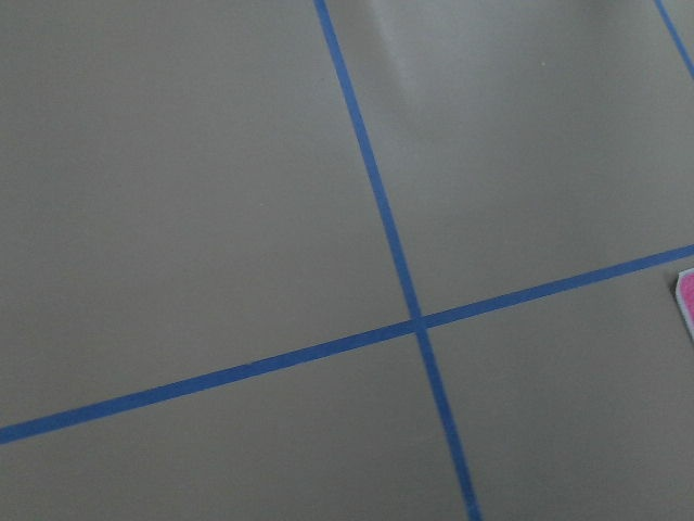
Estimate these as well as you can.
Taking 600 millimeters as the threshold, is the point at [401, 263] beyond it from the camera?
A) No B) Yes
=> A)
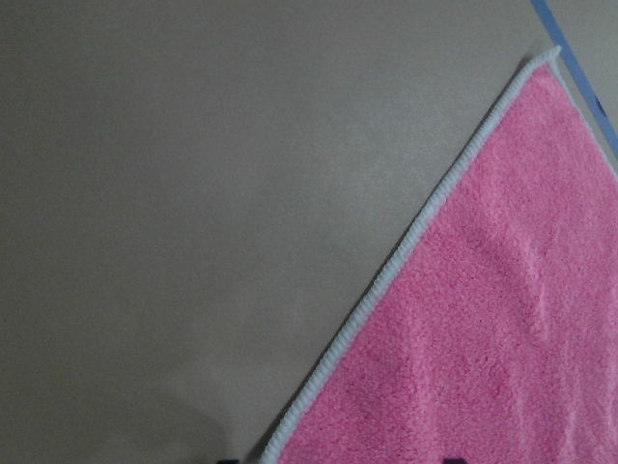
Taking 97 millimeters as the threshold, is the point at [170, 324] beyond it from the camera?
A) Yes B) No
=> A)
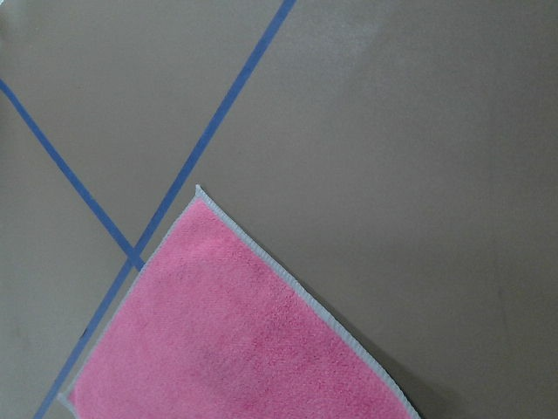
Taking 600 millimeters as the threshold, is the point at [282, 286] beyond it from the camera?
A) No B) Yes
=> A)
